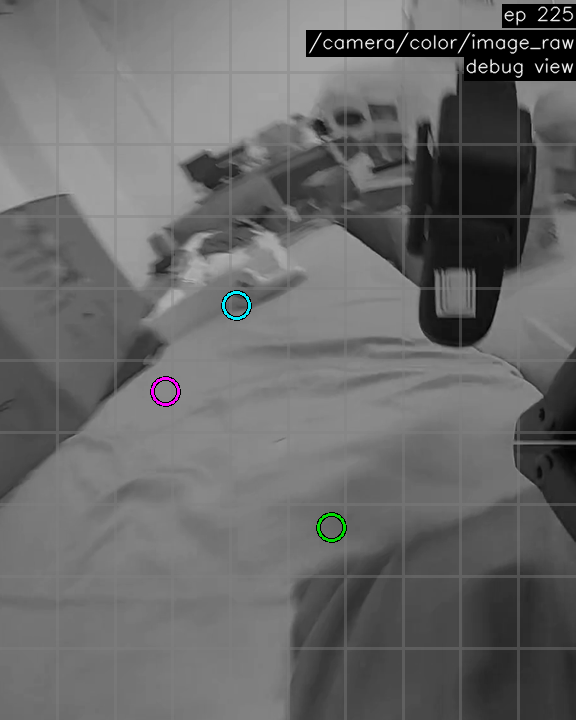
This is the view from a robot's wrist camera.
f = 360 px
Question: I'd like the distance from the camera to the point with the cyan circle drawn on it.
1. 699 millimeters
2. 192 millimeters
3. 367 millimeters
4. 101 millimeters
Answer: 1

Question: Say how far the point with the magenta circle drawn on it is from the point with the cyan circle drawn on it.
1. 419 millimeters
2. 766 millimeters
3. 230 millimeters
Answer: 3

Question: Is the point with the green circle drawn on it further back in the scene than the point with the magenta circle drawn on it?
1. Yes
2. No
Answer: 2

